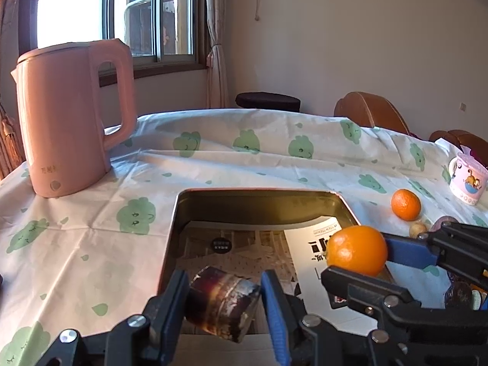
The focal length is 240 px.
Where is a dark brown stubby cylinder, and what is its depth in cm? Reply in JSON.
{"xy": [219, 305], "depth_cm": 9.9}
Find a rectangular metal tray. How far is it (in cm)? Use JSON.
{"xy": [257, 195], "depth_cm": 20.6}
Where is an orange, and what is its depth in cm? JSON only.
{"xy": [357, 250], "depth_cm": 11.1}
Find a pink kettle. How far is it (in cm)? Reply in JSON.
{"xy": [73, 119], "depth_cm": 24.5}
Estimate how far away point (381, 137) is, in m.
0.376
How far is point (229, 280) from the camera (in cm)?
10.7
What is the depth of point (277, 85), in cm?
214.1
